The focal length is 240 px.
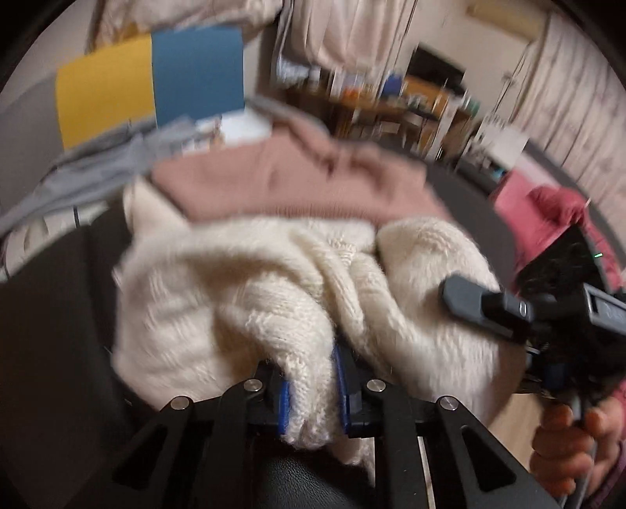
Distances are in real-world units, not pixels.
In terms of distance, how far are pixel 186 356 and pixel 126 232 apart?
0.904ft

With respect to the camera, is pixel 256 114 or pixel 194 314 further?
pixel 256 114

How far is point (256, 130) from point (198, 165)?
18.99 inches

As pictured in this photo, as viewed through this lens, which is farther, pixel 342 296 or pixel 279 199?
pixel 279 199

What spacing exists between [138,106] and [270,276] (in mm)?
958

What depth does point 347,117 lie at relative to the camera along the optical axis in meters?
1.019

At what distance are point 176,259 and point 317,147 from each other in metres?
0.414

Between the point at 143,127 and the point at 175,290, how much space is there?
0.836 meters

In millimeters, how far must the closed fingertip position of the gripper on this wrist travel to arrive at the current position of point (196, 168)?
364

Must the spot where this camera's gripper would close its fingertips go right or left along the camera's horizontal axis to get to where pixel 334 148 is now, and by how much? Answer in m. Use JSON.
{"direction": "right", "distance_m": 0.046}

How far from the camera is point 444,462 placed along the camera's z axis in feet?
0.148

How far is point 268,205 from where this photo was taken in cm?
30.1

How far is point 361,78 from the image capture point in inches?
41.36

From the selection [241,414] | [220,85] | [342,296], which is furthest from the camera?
[220,85]

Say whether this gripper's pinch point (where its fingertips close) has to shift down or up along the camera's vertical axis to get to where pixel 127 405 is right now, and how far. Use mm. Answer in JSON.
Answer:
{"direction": "down", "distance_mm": 77}

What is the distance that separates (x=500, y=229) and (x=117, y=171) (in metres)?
1.064

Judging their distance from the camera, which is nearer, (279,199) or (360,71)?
(279,199)

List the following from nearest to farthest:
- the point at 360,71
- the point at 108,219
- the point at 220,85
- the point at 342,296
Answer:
1. the point at 342,296
2. the point at 108,219
3. the point at 220,85
4. the point at 360,71

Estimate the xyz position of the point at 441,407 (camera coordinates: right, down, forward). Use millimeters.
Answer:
(43, 43, 62)

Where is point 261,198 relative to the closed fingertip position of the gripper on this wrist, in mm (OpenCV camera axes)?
(-68, -137, 180)

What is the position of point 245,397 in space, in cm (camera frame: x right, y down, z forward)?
(-2.2, 4.0, 7.1)

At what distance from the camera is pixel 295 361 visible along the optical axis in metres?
0.086

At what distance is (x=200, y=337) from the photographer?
0.385ft

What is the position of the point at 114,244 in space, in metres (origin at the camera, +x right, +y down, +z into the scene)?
(-0.281, -0.043, 0.257)

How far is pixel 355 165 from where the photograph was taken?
0.405 meters

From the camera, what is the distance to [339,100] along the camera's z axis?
0.983 meters

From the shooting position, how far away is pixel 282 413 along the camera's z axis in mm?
69
